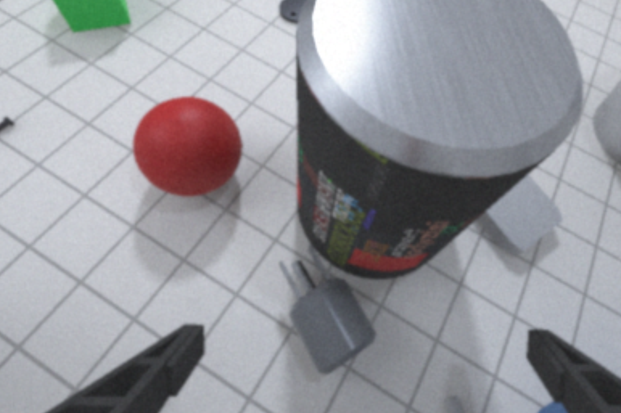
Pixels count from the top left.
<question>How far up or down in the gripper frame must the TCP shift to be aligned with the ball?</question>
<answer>You need 5.7 centimeters up.</answer>
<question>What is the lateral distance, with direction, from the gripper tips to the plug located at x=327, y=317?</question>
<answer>That's 1.4 centimeters left.</answer>
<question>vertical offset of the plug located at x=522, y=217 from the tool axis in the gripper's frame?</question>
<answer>Move 1.9 centimeters up.</answer>
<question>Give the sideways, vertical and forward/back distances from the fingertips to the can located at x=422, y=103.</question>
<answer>About 1.2 centimeters right, 7.2 centimeters up and 2.8 centimeters back.</answer>
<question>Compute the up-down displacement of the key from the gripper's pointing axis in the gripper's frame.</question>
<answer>It's 13.8 centimeters up.</answer>
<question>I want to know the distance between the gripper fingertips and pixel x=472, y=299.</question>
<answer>It measures 7.3 centimeters.</answer>
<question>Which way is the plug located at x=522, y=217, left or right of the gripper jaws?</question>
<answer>Right!</answer>
